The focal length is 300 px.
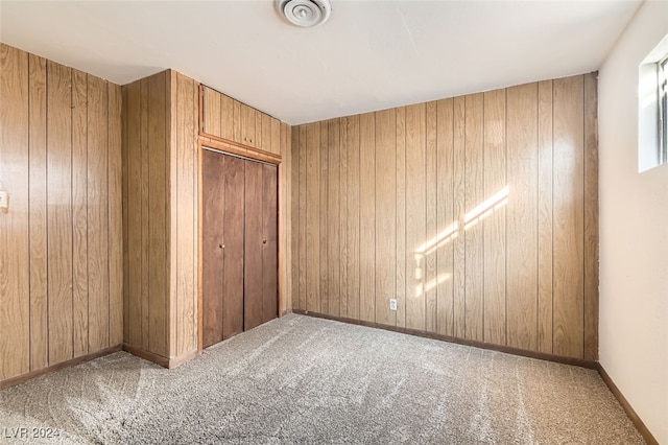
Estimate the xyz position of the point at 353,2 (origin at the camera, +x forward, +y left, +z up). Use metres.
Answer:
(1.68, -0.11, 1.25)

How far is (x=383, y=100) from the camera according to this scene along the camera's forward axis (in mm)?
3137

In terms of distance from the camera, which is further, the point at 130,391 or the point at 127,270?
the point at 127,270

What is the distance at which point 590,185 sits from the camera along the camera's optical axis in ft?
8.15

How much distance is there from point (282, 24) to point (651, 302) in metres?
2.69

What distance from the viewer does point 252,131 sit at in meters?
3.34

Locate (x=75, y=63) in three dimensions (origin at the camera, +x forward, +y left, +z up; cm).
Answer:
(239, 208, 128)

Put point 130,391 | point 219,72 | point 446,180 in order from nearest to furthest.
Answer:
point 130,391
point 219,72
point 446,180

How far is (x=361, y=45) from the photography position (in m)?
2.10

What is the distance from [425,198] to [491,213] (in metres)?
0.64

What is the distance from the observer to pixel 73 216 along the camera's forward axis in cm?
251

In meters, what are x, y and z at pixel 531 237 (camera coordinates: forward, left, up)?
(2.70, -1.80, -0.14)

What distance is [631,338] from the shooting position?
73.2 inches

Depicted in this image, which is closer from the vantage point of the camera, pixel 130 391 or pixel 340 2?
pixel 340 2

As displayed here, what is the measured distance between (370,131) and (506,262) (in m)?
2.00

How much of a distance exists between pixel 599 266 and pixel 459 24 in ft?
7.23

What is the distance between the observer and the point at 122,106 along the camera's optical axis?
9.23ft

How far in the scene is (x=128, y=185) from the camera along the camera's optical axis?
2787 millimetres

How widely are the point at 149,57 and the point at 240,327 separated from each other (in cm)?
263

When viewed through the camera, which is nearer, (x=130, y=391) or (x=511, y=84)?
(x=130, y=391)

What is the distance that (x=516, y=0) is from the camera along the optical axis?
1652 millimetres

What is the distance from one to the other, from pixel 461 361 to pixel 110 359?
121 inches

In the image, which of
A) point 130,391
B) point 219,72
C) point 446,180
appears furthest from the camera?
point 446,180
